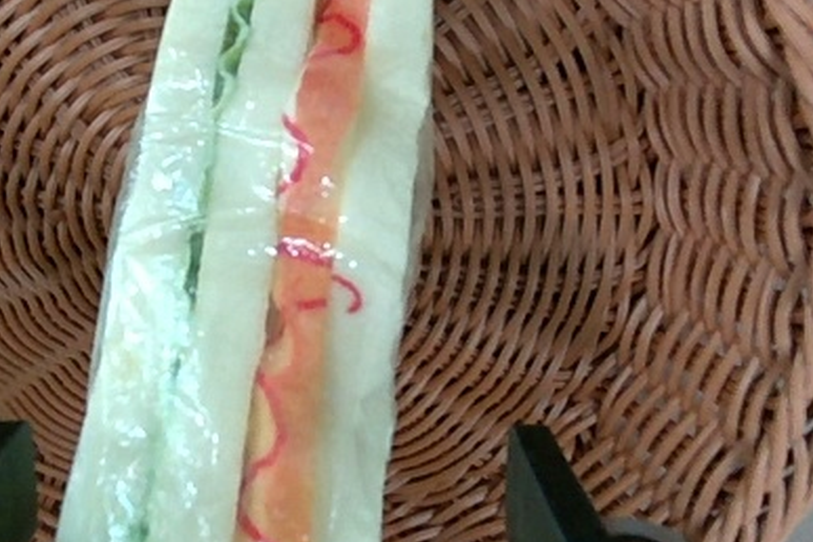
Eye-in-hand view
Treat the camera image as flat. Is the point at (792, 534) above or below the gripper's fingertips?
The point at (792, 534) appears below the gripper's fingertips in the camera image.
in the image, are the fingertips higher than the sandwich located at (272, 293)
No.
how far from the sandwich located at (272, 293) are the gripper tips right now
I'd put it at 1.6 inches.
